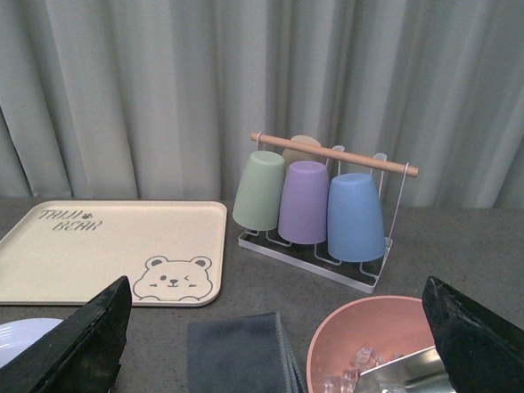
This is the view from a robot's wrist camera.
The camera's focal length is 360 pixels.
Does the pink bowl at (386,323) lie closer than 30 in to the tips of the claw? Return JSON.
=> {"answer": true}
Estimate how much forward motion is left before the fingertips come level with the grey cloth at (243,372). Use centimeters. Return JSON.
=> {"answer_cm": 17.2}
